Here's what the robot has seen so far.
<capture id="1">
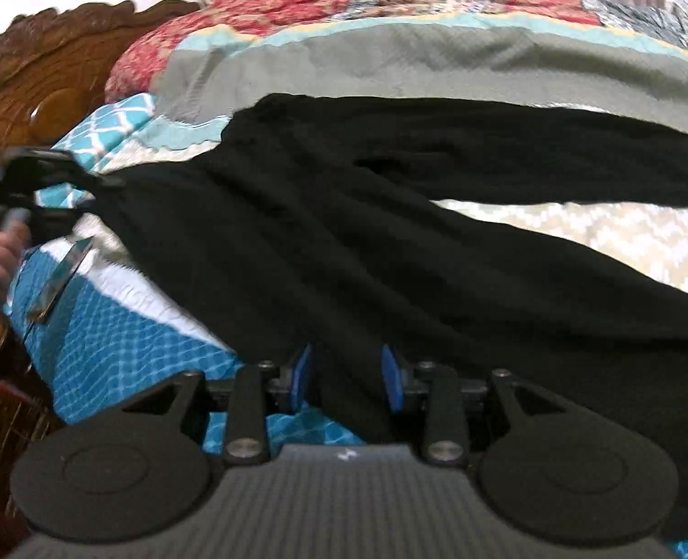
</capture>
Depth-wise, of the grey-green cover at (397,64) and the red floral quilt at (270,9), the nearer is the grey-green cover.
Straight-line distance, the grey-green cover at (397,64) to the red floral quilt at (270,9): 26 inches.
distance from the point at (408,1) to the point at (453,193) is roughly 31 inches
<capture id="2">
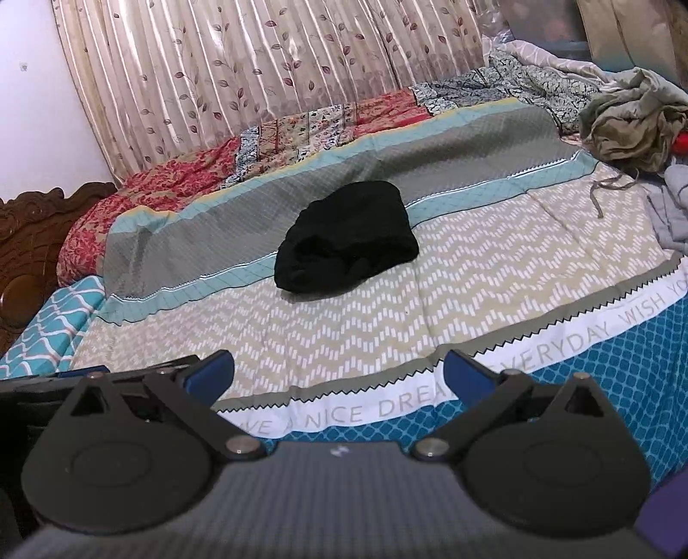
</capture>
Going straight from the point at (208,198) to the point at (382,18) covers 41 inches.
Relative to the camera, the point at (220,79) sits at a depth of 44 inches.
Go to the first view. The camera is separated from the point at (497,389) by 3 inches.
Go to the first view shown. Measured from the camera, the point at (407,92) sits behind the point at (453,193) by 8 inches.
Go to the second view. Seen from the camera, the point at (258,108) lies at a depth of 48 inches.
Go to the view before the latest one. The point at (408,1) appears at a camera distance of 26 inches.
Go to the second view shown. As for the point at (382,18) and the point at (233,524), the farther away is the point at (382,18).
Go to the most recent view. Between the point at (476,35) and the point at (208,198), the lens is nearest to the point at (208,198).
